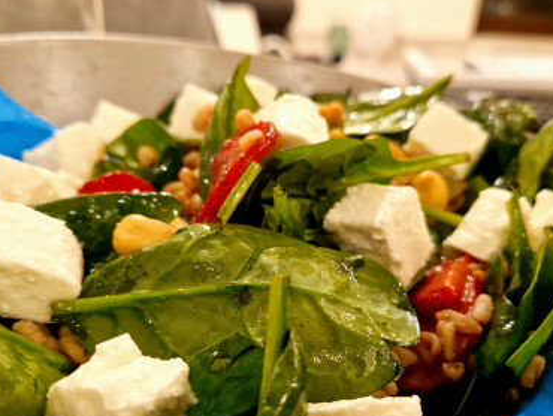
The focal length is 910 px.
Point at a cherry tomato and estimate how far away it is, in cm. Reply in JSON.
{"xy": [235, 165], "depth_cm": 22.0}
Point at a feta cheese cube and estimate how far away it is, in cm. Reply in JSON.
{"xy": [118, 407], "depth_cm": 15.7}
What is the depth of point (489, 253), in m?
0.222
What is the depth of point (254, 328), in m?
0.179
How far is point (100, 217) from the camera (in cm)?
21.8
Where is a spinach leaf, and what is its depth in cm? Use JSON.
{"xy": [235, 306], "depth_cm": 18.3}
